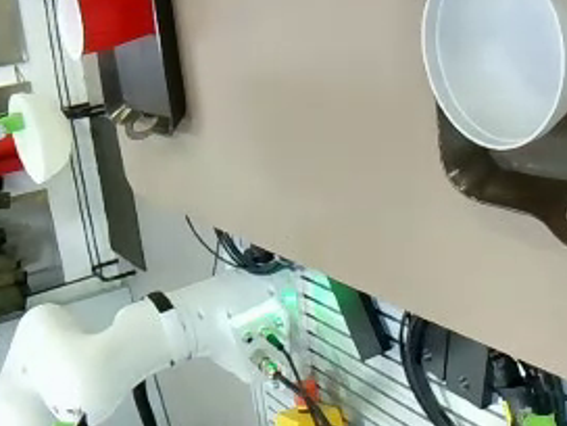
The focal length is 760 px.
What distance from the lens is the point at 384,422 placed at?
0.997 meters

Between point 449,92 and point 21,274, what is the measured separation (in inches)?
155.10

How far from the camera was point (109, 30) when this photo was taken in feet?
3.024

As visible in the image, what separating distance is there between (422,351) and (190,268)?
2.795 metres

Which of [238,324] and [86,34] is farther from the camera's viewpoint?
[238,324]

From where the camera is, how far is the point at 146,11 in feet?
3.119

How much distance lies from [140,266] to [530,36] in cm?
398.6

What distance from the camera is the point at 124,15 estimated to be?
3.051 ft

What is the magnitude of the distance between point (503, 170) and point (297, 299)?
2.151 feet

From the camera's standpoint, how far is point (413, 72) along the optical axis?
1.826 feet

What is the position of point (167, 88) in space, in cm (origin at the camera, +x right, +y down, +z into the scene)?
(-14.4, -15.5, 92.8)

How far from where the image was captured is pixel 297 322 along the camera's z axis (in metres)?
1.134

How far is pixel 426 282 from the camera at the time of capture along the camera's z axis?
60.7 cm

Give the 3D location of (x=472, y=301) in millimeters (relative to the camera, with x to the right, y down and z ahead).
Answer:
(144, 67, 562)

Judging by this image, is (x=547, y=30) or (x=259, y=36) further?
(x=259, y=36)

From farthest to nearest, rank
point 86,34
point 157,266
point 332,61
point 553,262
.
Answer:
1. point 157,266
2. point 86,34
3. point 332,61
4. point 553,262

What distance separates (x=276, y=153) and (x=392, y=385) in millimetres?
367

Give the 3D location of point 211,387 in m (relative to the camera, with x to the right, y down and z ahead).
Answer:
(-0.347, 0.840, 3.572)

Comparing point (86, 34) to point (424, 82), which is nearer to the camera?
point (424, 82)

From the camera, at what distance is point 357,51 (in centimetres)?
61.1

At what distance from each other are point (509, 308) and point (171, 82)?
55.4 cm

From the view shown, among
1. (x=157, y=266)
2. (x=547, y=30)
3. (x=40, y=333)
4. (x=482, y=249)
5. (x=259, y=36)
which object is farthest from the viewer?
(x=157, y=266)

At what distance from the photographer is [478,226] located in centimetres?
53.8
